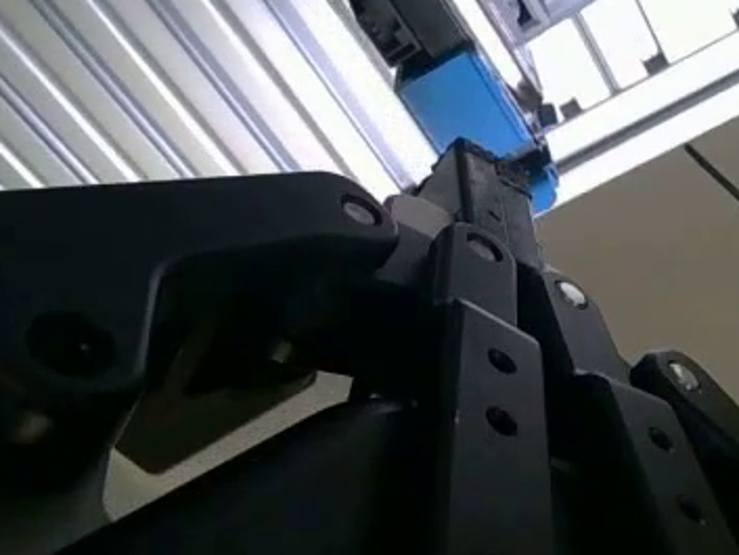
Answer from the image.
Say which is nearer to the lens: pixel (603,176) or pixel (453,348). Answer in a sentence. The nearer to the camera, of pixel (603,176) and pixel (453,348), is pixel (453,348).
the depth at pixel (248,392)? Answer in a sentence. The range from the camera to pixel (248,392) is 4.2 inches.
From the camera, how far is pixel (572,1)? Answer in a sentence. The distance from the camera to pixel (572,1) is 12.1 inches.
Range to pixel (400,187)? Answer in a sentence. Pixel (400,187) sits 14.7 inches from the camera.
